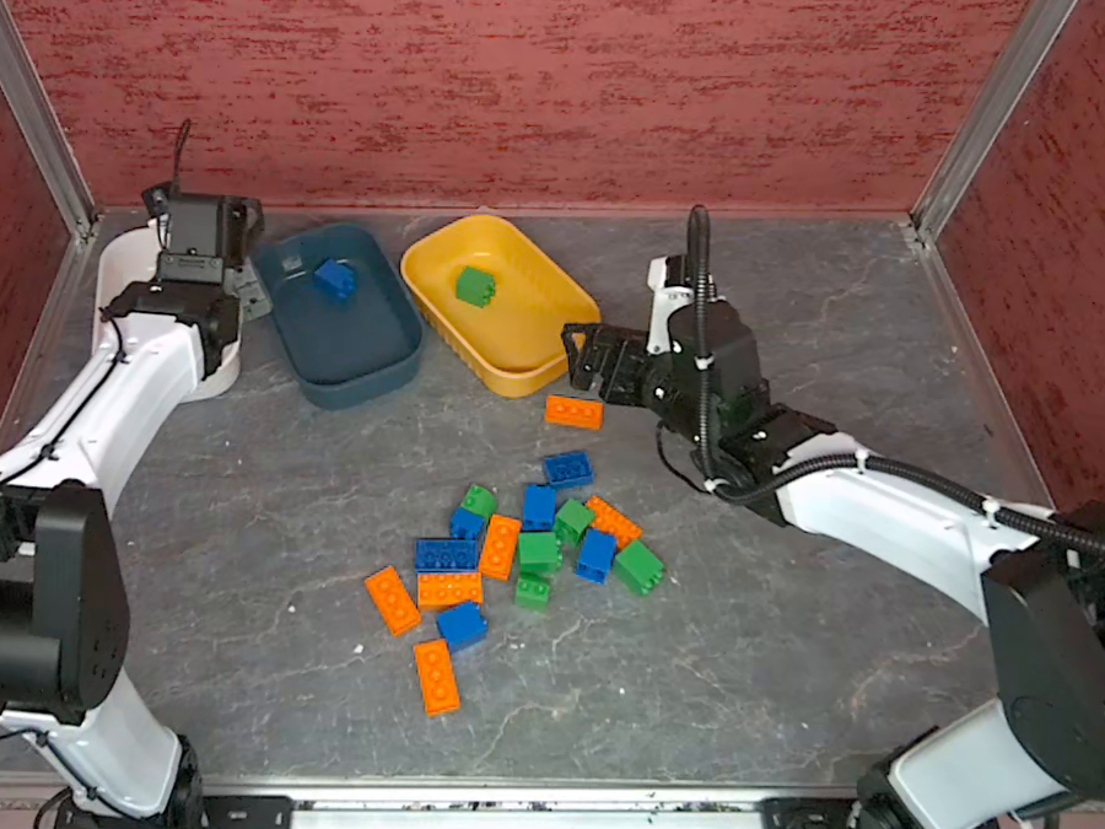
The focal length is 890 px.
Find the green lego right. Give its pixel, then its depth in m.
(637, 563), 0.899 m
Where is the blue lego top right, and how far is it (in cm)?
(562, 469), 97.5 cm
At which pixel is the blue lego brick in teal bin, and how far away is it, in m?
(335, 279), 1.145 m
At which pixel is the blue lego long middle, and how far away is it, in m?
(431, 555), 0.918 m
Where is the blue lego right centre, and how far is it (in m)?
(593, 564), 0.896 m
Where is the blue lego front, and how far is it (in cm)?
(465, 625), 87.8 cm
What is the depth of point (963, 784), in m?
0.591
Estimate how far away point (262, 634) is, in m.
0.878
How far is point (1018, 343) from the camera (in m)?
1.088
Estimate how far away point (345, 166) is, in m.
1.214
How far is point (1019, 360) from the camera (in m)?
1.084
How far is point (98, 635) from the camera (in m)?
0.484
